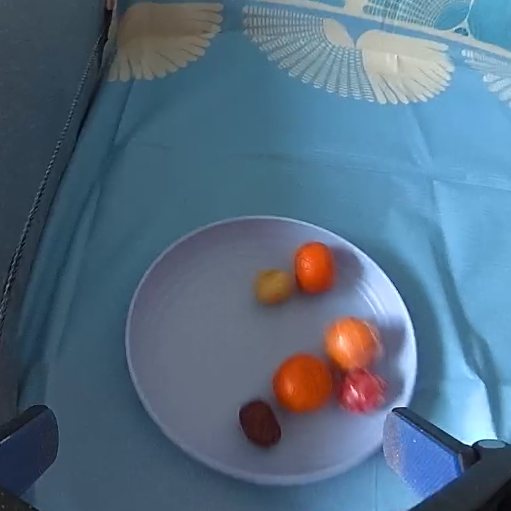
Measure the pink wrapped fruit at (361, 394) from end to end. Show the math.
Real span ~ 2.8 cm
Opposite edges: (353, 413), (371, 372)
Span in pixels = sqrt((371 - 353)**2 + (413 - 372)**2) = 45 px
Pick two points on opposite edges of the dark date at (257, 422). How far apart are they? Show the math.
Real span ~ 3.1 cm
Opposite edges: (248, 402), (270, 447)
Span in pixels = sqrt((270 - 248)**2 + (447 - 402)**2) = 50 px
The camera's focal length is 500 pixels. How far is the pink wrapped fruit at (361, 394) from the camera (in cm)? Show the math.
Distance = focal length * real span / span in pixels = 500 * 2.8 / 45 = 31.1 cm
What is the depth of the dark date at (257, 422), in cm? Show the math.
Distance = focal length * real span / span in pixels = 500 * 3.1 / 50 = 31.0 cm
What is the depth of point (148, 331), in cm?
32.5
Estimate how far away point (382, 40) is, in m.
0.552
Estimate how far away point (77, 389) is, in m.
0.306
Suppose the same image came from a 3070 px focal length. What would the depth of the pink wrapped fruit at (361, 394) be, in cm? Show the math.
Distance = focal length * real span / span in pixels = 3070 * 2.8 / 45 = 191.0 cm
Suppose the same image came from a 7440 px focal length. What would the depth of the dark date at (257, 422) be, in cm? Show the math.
Distance = focal length * real span / span in pixels = 7440 * 3.1 / 50 = 461.3 cm
